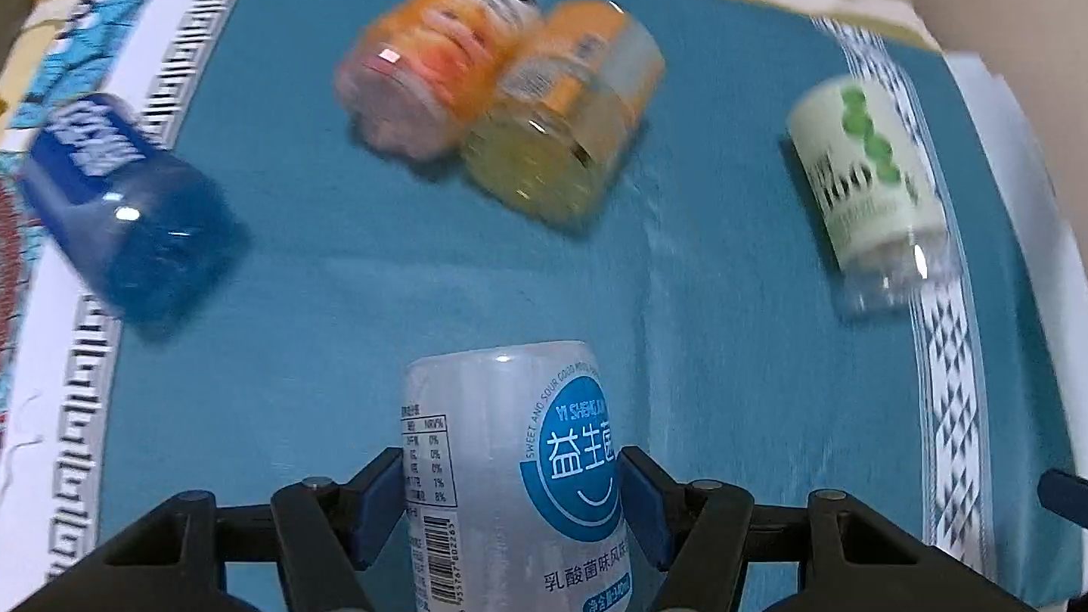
**Question:** Which has the larger depth value, the round blue label at (578, 463) or the blue translucent plastic cup at (121, 207)?
**Answer:** the blue translucent plastic cup

**Question:** Please estimate the real-world length of the round blue label at (578, 463), taking its longest visible dimension. Round it.
**Answer:** Estimated 4 cm.

**Question:** how far away is the round blue label at (578, 463) from the blue translucent plastic cup at (121, 207)
Round it.
**Answer:** Around 17 cm, point to point.

